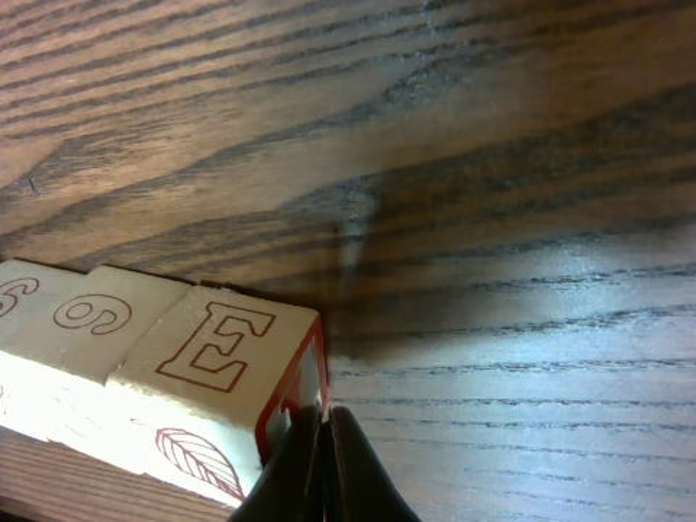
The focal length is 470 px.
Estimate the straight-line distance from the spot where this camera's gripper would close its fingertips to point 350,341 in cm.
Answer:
2.0

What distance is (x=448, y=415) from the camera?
10.7 centimetres

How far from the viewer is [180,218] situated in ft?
0.319

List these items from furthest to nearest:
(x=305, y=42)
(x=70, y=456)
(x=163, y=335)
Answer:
(x=70, y=456) → (x=163, y=335) → (x=305, y=42)

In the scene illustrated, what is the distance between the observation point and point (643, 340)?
82 millimetres

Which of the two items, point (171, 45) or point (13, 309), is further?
point (13, 309)

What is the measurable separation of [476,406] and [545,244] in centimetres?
4.3

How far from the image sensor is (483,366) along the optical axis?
0.096 metres

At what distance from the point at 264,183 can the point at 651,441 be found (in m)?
0.090

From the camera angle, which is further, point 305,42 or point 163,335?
point 163,335

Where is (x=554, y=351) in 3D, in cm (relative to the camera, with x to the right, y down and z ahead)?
(3.8, 1.7, 8.9)

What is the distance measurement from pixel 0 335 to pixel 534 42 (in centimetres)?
11.2

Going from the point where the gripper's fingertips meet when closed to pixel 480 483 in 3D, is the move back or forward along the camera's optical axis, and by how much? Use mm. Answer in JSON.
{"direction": "forward", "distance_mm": 23}

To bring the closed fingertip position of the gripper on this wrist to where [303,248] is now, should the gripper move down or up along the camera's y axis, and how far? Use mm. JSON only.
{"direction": "up", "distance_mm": 37}

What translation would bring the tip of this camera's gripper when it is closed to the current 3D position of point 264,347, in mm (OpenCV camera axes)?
(-10, -18, -6)

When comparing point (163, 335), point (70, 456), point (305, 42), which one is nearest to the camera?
point (305, 42)

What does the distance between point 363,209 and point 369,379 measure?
0.044 meters

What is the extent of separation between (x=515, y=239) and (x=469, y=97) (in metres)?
0.025

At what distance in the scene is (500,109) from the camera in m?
0.068

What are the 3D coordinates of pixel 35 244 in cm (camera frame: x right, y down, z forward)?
(-8.1, -0.4, 11.7)

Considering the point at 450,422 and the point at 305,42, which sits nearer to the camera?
the point at 305,42

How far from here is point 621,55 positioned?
61 mm

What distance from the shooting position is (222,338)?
0.090 meters

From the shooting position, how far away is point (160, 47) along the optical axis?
77 millimetres

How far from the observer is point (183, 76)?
7.9cm

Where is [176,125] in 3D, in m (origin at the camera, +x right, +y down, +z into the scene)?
(-0.032, -0.025, 0.085)
